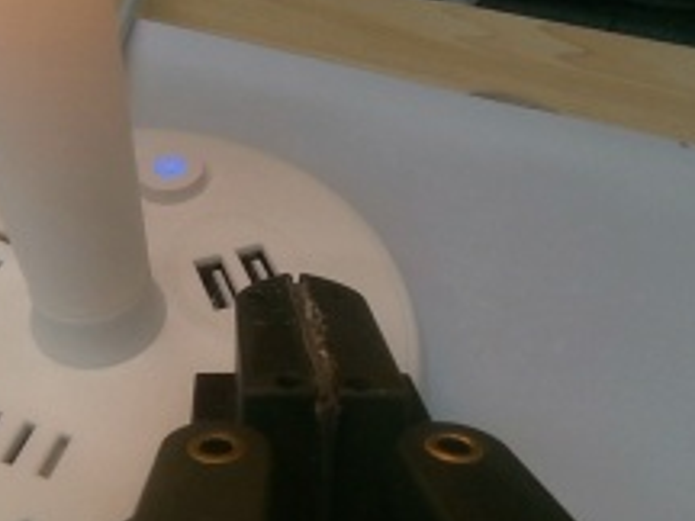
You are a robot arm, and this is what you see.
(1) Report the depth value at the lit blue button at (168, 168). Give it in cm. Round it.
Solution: I'd say 15 cm.
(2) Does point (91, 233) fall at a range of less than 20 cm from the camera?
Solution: yes
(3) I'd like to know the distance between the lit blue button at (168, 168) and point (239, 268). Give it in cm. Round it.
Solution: It comes to 3 cm.
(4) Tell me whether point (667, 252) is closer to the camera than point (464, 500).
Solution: no
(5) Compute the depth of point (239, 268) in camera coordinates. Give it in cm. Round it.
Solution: Approximately 13 cm.
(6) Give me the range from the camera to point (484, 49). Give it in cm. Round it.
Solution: About 30 cm from the camera.
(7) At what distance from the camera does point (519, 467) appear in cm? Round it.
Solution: Point (519, 467) sits about 7 cm away.
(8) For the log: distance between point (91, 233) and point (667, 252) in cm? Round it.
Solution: Straight line: 15 cm.
